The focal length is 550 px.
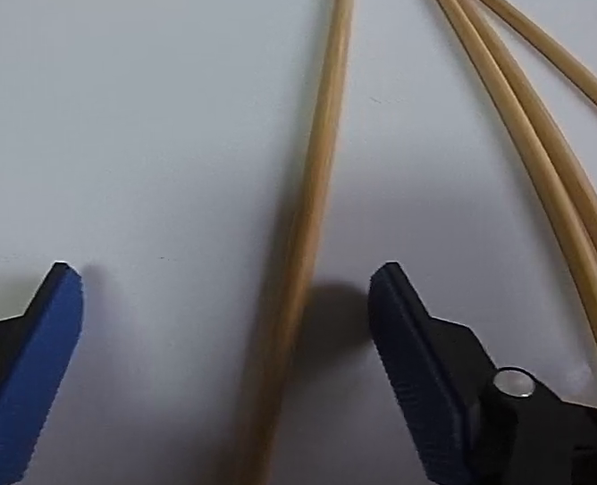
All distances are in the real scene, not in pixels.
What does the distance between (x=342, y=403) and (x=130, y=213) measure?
70 mm

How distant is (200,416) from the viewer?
0.117m

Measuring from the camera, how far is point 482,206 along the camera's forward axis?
5.77 inches

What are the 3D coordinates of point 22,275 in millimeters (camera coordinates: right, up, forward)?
(-67, -10, 124)

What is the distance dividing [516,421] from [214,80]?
123 mm

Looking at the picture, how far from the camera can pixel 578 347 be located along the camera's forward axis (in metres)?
0.133

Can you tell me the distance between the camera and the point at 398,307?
10.4 cm

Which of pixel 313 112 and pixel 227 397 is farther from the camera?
pixel 313 112

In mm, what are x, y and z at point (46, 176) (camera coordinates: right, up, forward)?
(-67, 16, 135)

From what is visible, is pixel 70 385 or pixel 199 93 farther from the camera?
pixel 199 93

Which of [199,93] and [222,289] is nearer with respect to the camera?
[222,289]

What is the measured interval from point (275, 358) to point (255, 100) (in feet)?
0.240

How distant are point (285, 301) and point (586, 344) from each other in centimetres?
8.3

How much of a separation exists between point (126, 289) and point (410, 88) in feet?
0.331

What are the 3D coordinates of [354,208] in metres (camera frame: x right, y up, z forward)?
(0.015, 0.009, 0.142)

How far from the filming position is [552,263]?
5.59 inches

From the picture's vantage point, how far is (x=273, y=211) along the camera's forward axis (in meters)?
0.139

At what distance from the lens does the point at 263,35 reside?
16.3 centimetres

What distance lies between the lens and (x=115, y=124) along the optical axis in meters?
0.144

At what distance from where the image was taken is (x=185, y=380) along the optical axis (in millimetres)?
120

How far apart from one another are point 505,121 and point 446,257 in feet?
0.169
